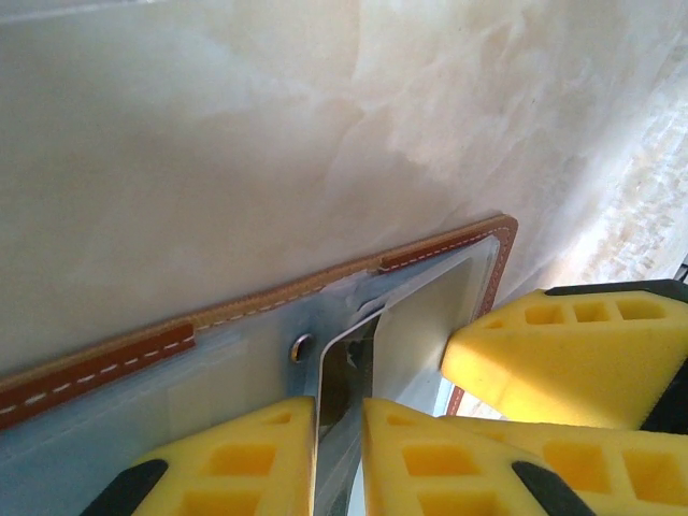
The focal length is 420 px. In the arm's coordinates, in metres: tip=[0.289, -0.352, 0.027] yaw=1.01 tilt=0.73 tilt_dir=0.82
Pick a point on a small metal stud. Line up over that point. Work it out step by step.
Small metal stud: at (300, 347)
Going straight down, the gripper lands at: (330, 406)
Offset right in the picture ~ -0.003 m
Offset up in the picture ~ 0.017 m
Picture right, in the arm's axes = (cos(yaw), sin(yaw)) = (cos(1.01), sin(1.01)) = (0.532, 0.847)
Picture up, in the arm's axes = (-sin(yaw), cos(yaw)) = (-0.847, 0.532)
Move = offset right * picture right + offset up * picture up = -0.003 * (0.532, 0.847) + 0.017 * (-0.847, 0.532) = (-0.016, 0.007) m
Target = tip + move = (0.289, -0.352) + (-0.016, 0.007) = (0.273, -0.345) m
Length of the move = sqrt((-0.016)**2 + 0.007**2) = 0.017 m
Lined up already (within 0.02 m)? 0.017 < 0.02, so yes
